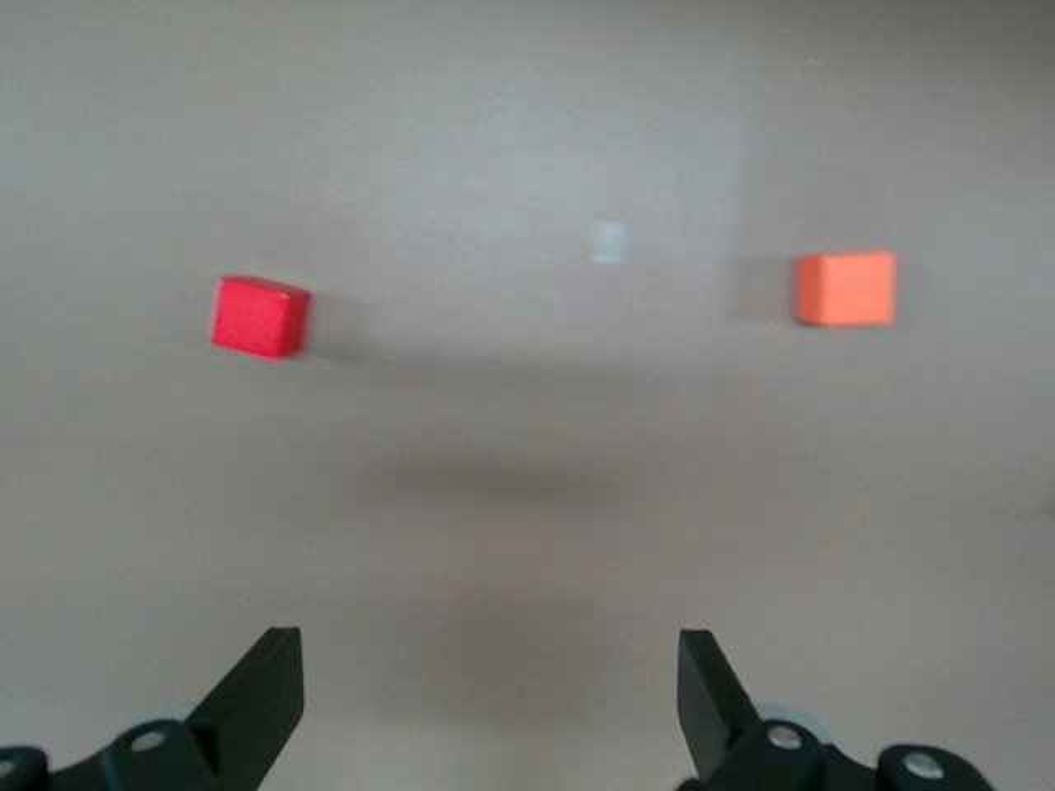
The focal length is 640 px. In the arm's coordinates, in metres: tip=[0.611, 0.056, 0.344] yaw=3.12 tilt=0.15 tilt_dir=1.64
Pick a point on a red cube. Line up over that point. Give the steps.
Red cube: pixel (261, 315)
Spot straight below the gripper: (513, 372)
Offset right in the picture ≈ -0.176 m
Offset up in the picture ≈ 0.056 m
Picture right, in the arm's axes = (cos(yaw), sin(yaw)) = (cos(3.12), sin(3.12)) = (-1.000, 0.022)
Picture up, in the arm's axes = (-sin(yaw), cos(yaw)) = (-0.022, -1.000)
Move = offset right · picture right + offset up · picture up = -0.176 · (-1.000, 0.022) + 0.056 · (-0.022, -1.000) = (0.175, -0.060) m
Goal = tip + move = (0.611, 0.056) + (0.175, -0.060) = (0.786, -0.004) m
Distance to move = √(0.175² + (-0.060)²) = 0.185 m
Lined up already (within 0.02 m)? 0.185 ≥ 0.02, so no
